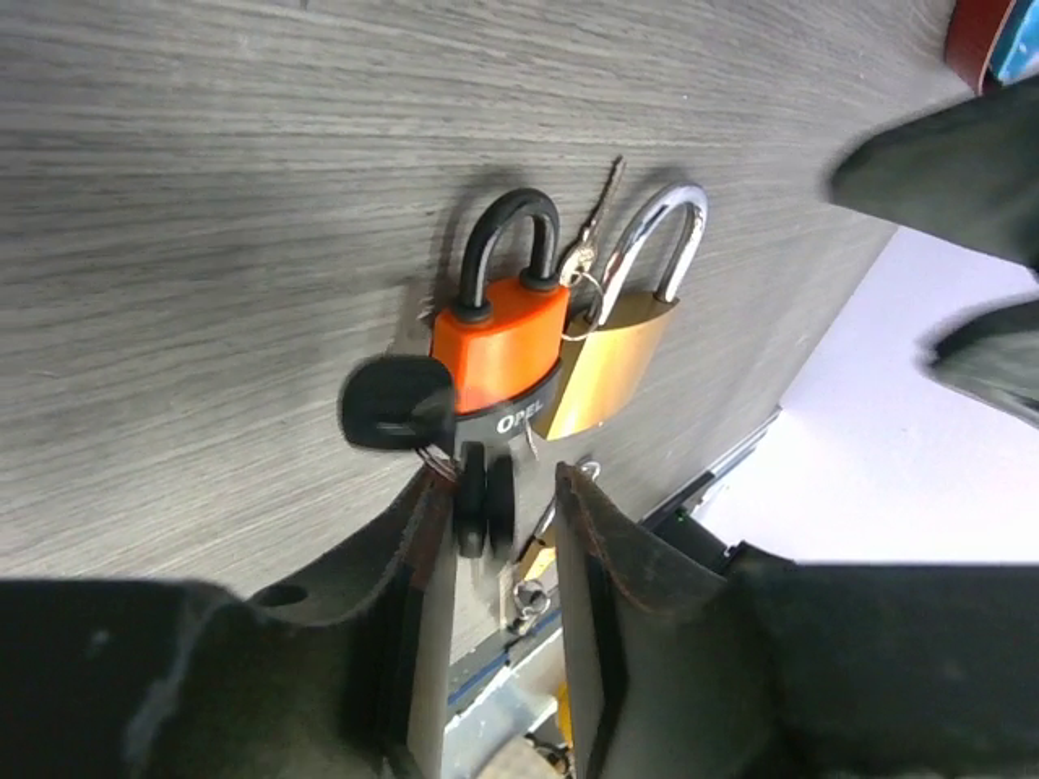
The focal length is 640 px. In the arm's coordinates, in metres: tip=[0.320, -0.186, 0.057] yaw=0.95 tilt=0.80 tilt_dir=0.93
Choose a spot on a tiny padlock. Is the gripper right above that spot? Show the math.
Tiny padlock: at (495, 340)
Going straight down, the gripper lands at: (388, 371)
Error right in the picture ≈ 0.020 m
Error up in the picture ≈ 0.011 m
Picture right, in the arm's axes = (cos(yaw), sin(yaw)) = (cos(0.95), sin(0.95)) = (0.582, 0.813)
Picture up, in the arm's axes = (-sin(yaw), cos(yaw)) = (-0.813, 0.582)
Move = error right · picture right + error up · picture up = 0.020 · (0.582, 0.813) + 0.011 · (-0.813, 0.582) = (0.003, 0.023) m
New position = tip + move = (0.320, -0.186) + (0.003, 0.023) = (0.323, -0.163) m
Distance to move = √(0.003² + 0.023²) = 0.023 m
Lined up (within 0.02 m)? 0.023 ≥ 0.02, so no
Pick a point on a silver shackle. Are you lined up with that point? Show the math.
Silver shackle: at (676, 195)
Going straight down, the gripper lands at: (388, 371)
Error right in the picture ≈ 0.111 m
Error up in the picture ≈ 0.007 m
Picture right, in the arm's axes = (cos(yaw), sin(yaw)) = (cos(0.95), sin(0.95)) = (0.582, 0.813)
Picture up, in the arm's axes = (-sin(yaw), cos(yaw)) = (-0.813, 0.582)
Move = error right · picture right + error up · picture up = 0.111 · (0.582, 0.813) + 0.007 · (-0.813, 0.582) = (0.059, 0.094) m
New position = tip + move = (0.320, -0.186) + (0.059, 0.094) = (0.379, -0.092) m
Distance to move = √(0.059² + 0.094²) = 0.111 m
Lined up (within 0.02 m)? 0.111 ≥ 0.02, so no
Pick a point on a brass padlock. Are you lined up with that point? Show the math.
Brass padlock: at (611, 341)
Going straight down, the gripper lands at: (388, 371)
Error right in the picture ≈ 0.081 m
Error up in the picture ≈ -0.037 m (measured in the arm's xy plane; from this camera angle, the point appears above the landing spot)
Picture right, in the arm's axes = (cos(yaw), sin(yaw)) = (cos(0.95), sin(0.95)) = (0.582, 0.813)
Picture up, in the arm's axes = (-sin(yaw), cos(yaw)) = (-0.813, 0.582)
Move = error right · picture right + error up · picture up = 0.081 · (0.582, 0.813) + (-0.037) · (-0.813, 0.582) = (0.077, 0.044) m
New position = tip + move = (0.320, -0.186) + (0.077, 0.044) = (0.397, -0.142) m
Distance to move = √(0.077² + 0.044²) = 0.089 m
Lined up (within 0.02 m)? 0.089 ≥ 0.02, so no
